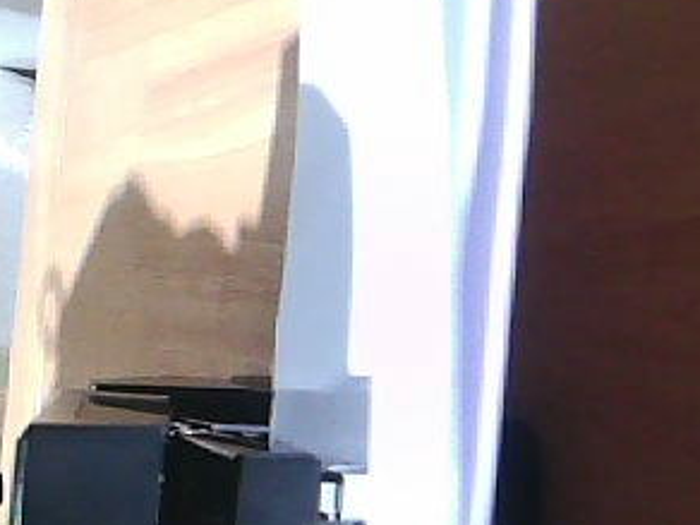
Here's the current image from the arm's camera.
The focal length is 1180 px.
distance camera to point 406,15 (centimeters) = 22.8
camera range to the sheet located at 411,252 (centimeters) = 8.7
distance from point 382,27 to the sheet located at 411,252 (centimeters) = 16.1
farther target (point 382,27, point 626,413) = point 382,27
